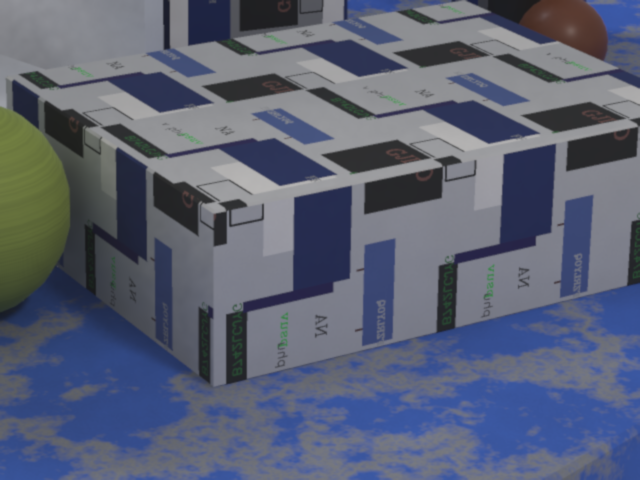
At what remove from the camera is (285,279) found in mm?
765

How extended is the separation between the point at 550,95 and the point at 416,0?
1.073ft

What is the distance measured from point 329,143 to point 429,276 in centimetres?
5.5

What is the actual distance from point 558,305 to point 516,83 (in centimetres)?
8.5

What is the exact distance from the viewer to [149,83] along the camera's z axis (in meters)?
0.855

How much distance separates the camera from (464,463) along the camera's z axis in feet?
2.362

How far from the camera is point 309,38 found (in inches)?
35.72

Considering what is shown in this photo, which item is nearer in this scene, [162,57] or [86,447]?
[86,447]

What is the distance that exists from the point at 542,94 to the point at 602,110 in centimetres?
2.5

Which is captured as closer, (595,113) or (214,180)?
(214,180)

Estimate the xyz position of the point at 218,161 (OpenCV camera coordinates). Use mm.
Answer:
(-33, -25, 783)

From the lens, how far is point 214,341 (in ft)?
2.488

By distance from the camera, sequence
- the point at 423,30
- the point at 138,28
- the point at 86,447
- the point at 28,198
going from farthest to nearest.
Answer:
1. the point at 138,28
2. the point at 423,30
3. the point at 28,198
4. the point at 86,447

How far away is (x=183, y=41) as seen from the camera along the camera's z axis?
998 millimetres

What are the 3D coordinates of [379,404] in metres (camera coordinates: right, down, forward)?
(0.019, 0.051, 0.756)

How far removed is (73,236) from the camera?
83.6 cm

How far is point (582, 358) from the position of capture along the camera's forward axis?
0.790m

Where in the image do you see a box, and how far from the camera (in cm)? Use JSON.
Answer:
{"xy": [342, 183], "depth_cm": 76.6}
